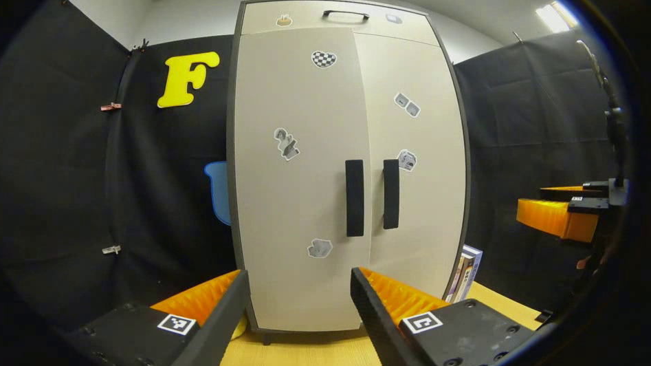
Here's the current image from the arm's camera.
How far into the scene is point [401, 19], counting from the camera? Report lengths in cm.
41.3 centimeters
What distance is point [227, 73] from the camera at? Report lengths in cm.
84.6 centimeters
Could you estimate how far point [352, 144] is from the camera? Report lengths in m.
0.344 meters
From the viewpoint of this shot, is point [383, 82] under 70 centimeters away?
yes
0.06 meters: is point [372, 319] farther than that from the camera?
yes
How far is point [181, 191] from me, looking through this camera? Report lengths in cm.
82.0 centimeters
